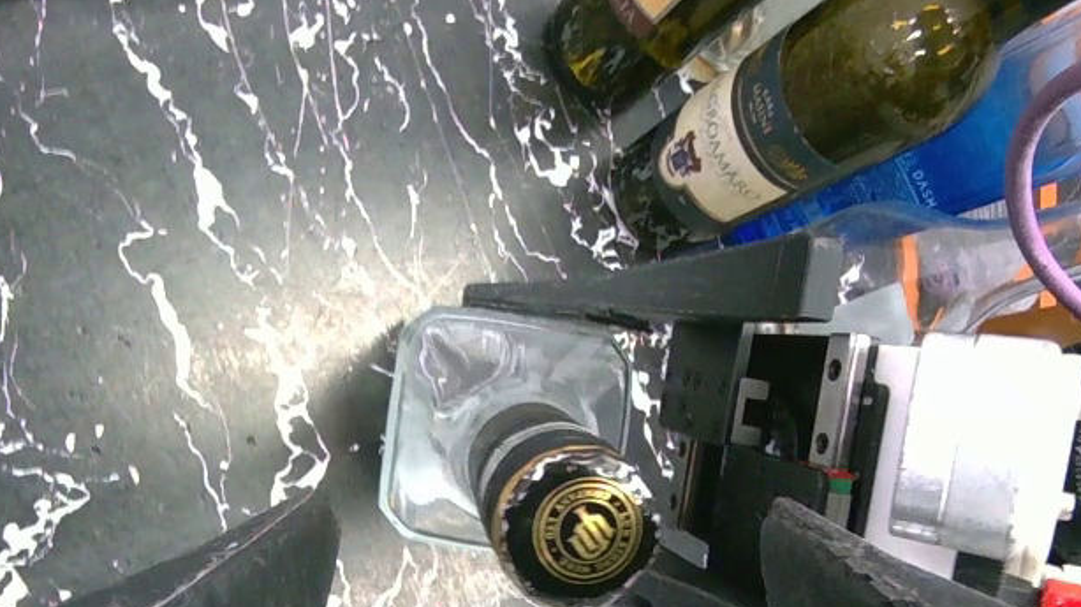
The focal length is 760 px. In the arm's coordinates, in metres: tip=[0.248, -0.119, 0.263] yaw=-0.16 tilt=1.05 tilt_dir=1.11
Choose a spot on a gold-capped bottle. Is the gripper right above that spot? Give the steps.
Gold-capped bottle: pixel (571, 535)
Spot straight below the gripper: (314, 494)
Gap right in the image ≈ 0.006 m
Gap up in the image ≈ -0.007 m
Image right, in the arm's axes = (cos(yaw), sin(yaw)) = (cos(-0.16), sin(-0.16)) = (0.987, -0.159)
Image up, in the arm's axes = (-sin(yaw), cos(yaw)) = (0.159, 0.987)
Move = gap right × image right + gap up × image up = 0.006 × (0.987, -0.159) + (-0.007) × (0.159, 0.987) = (0.005, -0.008) m
Target = tip + move = (0.248, -0.119) + (0.005, -0.008) = (0.253, -0.127) m
Distance to move = √(0.005² + (-0.008)²) = 0.009 m
Lined up (within 0.02 m)? 0.009 < 0.02, so yes
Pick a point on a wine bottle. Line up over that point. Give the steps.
Wine bottle: pixel (867, 78)
Spot straight below the gripper: (314, 494)
Gap right in the image ≈ 0.174 m
Gap up in the image ≈ 0.164 m
Image right, in the arm's axes = (cos(yaw), sin(yaw)) = (cos(-0.16), sin(-0.16)) = (0.987, -0.159)
Image up, in the arm's axes = (-sin(yaw), cos(yaw)) = (0.159, 0.987)
Move = gap right × image right + gap up × image up = 0.174 × (0.987, -0.159) + 0.164 × (0.159, 0.987) = (0.198, 0.134) m
Target = tip + move = (0.248, -0.119) + (0.198, 0.134) = (0.446, 0.015) m
Distance to move = √(0.198² + 0.134²) = 0.239 m
Already lined up (within 0.02 m)? 0.239 ≥ 0.02, so no
